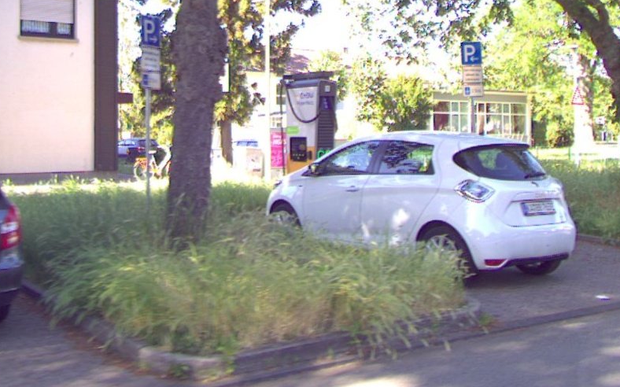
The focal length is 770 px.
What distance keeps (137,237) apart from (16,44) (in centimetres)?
1597

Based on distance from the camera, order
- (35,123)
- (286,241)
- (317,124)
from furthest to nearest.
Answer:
(35,123), (317,124), (286,241)

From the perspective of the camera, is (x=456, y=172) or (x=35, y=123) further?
(x=35, y=123)

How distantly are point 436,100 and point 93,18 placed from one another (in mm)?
38518

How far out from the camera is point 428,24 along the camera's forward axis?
719 inches

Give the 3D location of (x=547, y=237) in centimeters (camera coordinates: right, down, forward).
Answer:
(237, 40, 844)

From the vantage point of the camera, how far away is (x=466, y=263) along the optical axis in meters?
8.22

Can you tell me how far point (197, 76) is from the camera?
322 inches

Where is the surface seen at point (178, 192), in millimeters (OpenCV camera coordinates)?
(-1369, -10, 8021)

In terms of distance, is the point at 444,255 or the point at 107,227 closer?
the point at 444,255

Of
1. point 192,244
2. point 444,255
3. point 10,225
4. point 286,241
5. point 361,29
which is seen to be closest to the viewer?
point 10,225

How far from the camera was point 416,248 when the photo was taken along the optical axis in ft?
23.1

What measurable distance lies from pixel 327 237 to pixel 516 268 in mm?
2394

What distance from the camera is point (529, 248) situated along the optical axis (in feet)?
27.3

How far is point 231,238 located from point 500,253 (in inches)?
105

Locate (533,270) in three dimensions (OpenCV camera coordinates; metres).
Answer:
(2.43, 0.79, 9.17)

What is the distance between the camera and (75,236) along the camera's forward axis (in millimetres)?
7296

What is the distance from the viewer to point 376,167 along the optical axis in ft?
29.5

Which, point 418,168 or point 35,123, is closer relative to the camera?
point 418,168

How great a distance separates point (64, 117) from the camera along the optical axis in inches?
887

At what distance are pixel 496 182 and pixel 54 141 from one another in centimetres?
1707

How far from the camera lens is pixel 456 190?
8.23m

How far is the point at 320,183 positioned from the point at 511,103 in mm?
57457
